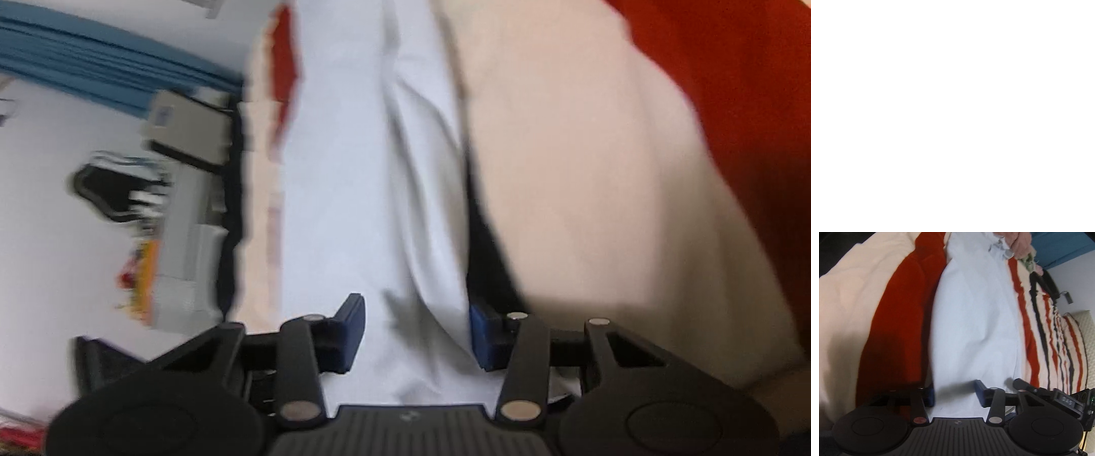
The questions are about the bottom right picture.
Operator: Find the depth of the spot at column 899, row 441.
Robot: 1.8 in
